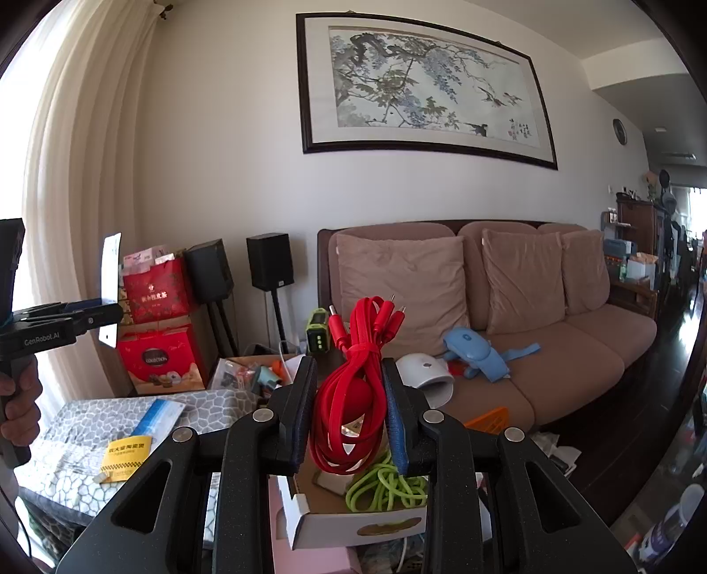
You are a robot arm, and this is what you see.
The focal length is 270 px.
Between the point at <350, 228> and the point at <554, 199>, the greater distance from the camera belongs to the point at <554, 199>.
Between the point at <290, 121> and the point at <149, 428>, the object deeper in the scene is the point at <290, 121>.
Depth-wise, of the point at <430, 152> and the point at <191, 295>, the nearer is the point at <191, 295>.
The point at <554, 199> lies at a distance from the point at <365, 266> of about 58.2 inches.
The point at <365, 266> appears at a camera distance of 40.9 inches.
